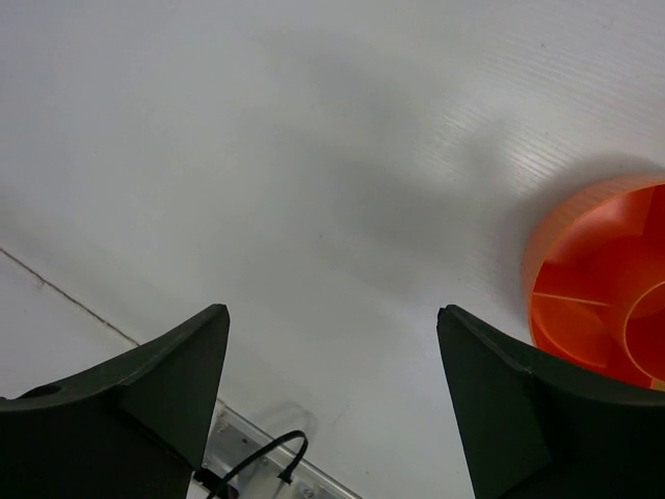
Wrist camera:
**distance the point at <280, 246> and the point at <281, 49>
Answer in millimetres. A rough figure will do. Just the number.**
176

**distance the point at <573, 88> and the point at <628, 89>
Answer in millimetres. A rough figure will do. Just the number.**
35

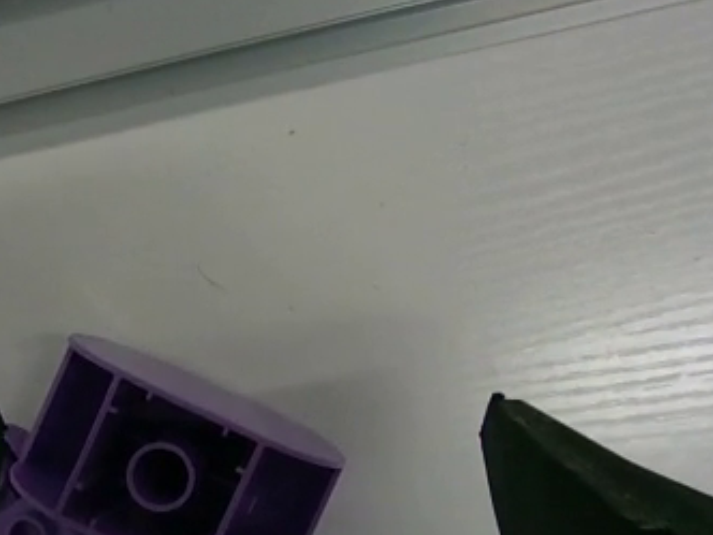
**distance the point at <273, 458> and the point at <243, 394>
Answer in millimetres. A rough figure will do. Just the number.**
33

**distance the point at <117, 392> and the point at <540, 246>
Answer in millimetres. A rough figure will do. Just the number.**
100

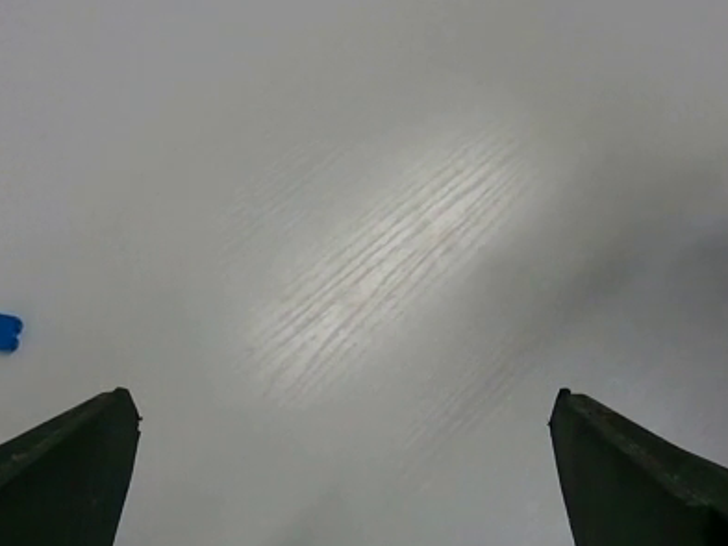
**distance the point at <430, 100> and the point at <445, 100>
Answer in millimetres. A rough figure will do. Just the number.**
8

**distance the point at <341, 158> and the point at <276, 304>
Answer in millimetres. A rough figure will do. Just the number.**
82

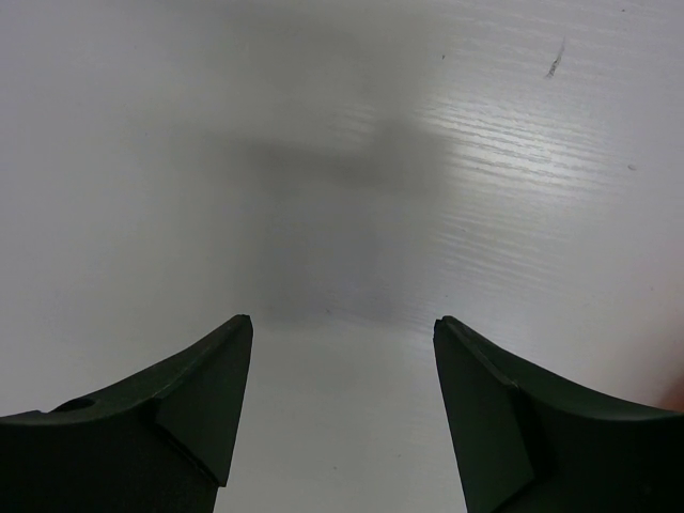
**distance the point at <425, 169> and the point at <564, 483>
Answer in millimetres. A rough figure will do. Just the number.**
150

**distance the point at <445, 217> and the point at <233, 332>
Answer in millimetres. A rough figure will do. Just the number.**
118

